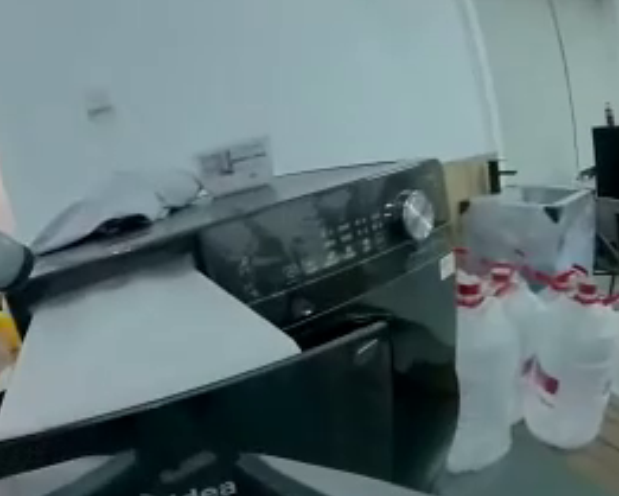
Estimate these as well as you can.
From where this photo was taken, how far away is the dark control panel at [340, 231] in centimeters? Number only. 43.7
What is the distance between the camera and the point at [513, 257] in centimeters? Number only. 167.5
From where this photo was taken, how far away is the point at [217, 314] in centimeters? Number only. 22.1
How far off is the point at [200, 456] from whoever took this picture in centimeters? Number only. 13.0
